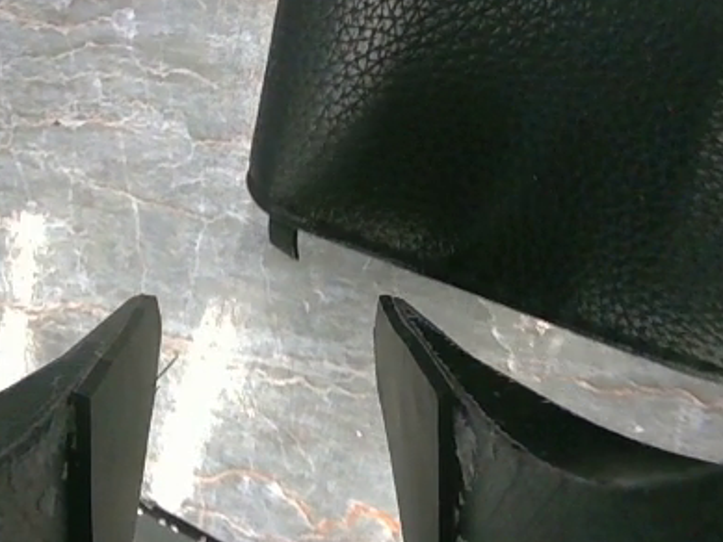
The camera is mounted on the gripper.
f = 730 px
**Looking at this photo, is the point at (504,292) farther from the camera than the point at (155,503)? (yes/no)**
No.

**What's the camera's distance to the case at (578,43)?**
11.2 cm.

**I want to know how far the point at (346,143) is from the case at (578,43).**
4.0 cm.

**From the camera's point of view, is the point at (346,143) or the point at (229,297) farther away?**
The point at (229,297).

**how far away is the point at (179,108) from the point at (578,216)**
8.8 cm.

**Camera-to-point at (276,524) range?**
21.0 cm.

